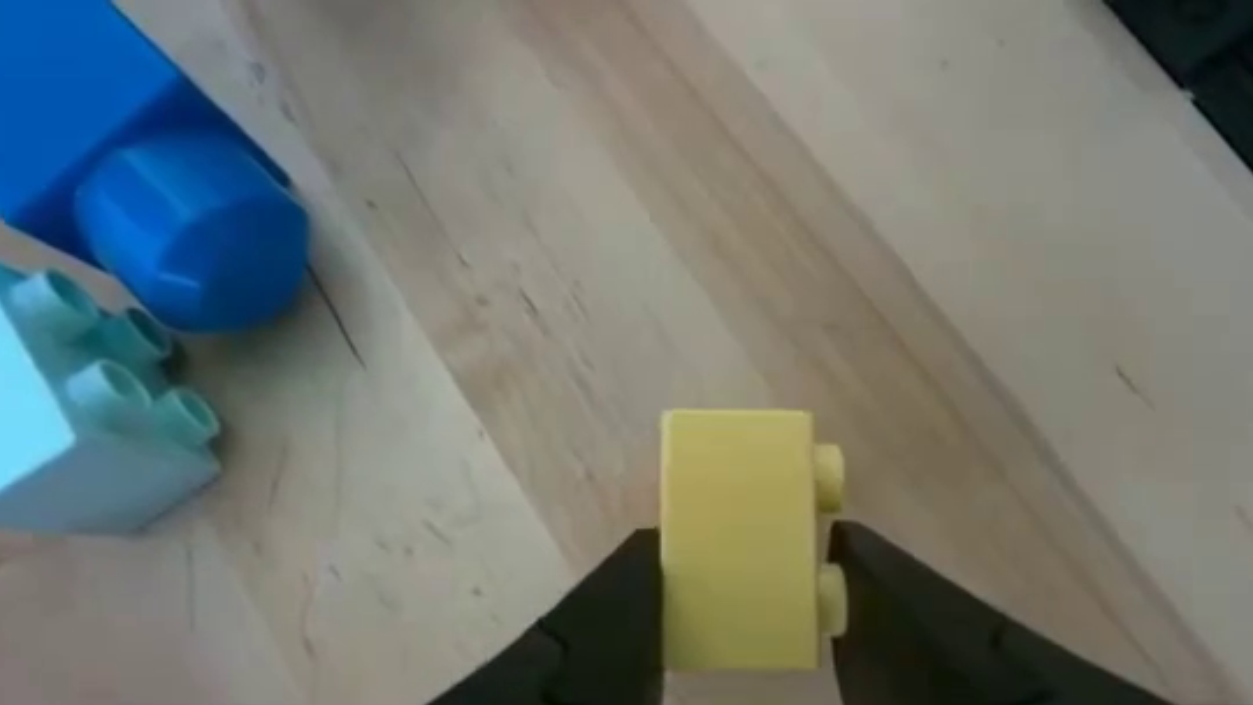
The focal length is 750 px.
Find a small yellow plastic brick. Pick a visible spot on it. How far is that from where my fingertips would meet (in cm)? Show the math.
Where the fingertips would meet: at (748, 556), depth ≈ 11.0 cm
Small yellow plastic brick: at (741, 539), depth ≈ 9.2 cm
Forward = object depth - fingertip depth = 9.2 - 11.0 = -1.8 cm
Right of the fingertips ≈ -0.3 cm
Down from the fingertips ≈ -0.5 cm
Total distance = √(forward² + right² + down²) = √((-1.8)² + (-0.3)² + (-0.5)²) = 1.9 cm
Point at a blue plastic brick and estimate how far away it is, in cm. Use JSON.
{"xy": [103, 161], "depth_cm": 10.2}
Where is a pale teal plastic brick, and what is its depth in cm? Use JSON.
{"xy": [45, 418], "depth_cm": 9.3}
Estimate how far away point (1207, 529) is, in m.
0.123
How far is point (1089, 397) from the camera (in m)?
0.127
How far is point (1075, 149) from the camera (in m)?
0.136
